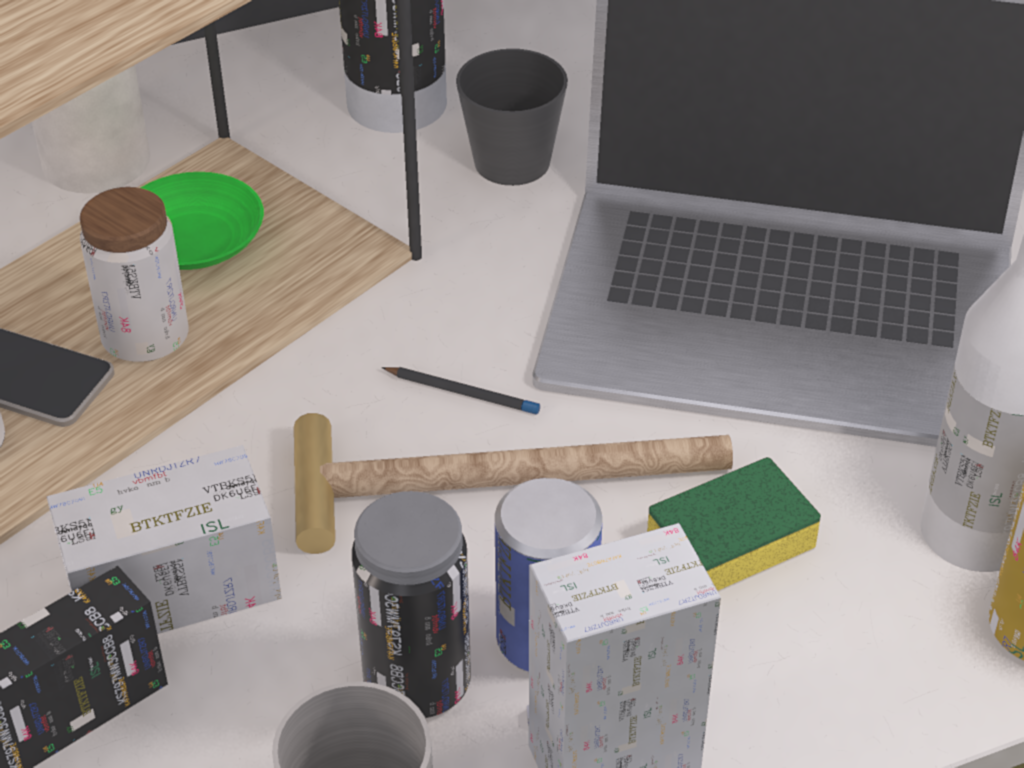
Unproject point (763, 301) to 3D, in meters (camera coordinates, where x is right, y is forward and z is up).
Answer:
(0.193, 1.457, 0.063)

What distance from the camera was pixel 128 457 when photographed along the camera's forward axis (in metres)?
1.358

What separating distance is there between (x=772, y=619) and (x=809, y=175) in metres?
0.417

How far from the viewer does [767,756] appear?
117.2 cm

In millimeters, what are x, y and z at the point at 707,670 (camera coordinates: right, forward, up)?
(112, 1083, -164)

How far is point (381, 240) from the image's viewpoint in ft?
4.985

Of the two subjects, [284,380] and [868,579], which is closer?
[868,579]

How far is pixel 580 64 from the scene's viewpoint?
1708mm

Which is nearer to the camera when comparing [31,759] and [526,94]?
[31,759]

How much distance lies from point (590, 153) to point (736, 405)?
0.908 ft

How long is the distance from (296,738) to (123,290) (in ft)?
1.360

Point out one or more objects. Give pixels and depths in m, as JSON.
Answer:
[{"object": "hammer", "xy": [472, 470], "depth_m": 1.317}, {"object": "box", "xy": [621, 654], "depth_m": 1.043}]

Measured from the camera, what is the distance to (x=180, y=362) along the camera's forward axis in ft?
4.653

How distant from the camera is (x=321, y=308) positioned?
1.461m

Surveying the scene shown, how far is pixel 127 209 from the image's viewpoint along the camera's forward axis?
1354mm

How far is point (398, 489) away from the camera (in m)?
1.318

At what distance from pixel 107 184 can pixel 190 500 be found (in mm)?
450

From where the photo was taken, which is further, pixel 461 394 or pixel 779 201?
pixel 779 201
